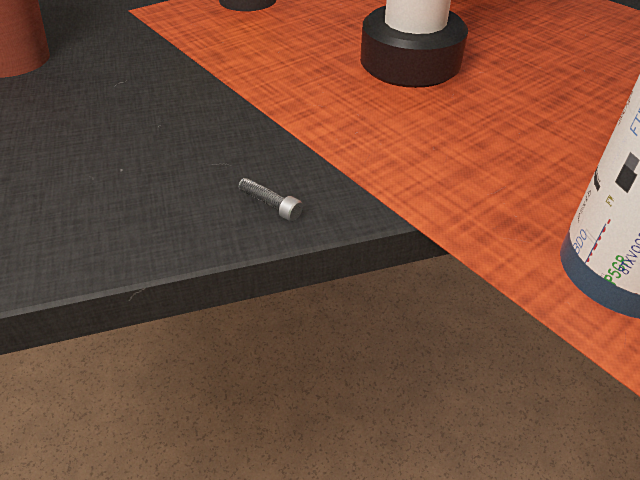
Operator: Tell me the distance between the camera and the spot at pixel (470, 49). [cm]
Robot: It's 43.7 centimetres away.
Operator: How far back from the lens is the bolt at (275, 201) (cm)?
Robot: 28.6 centimetres or so.
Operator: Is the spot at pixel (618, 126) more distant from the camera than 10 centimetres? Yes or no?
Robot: Yes.
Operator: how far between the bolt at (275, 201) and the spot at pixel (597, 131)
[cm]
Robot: 22.3 centimetres or so.
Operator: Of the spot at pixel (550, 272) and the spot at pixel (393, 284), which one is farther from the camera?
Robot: The spot at pixel (393, 284) lies farther out.
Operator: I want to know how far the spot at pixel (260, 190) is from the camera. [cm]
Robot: Looks like 29.1 centimetres.
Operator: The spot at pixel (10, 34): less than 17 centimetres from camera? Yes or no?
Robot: No.
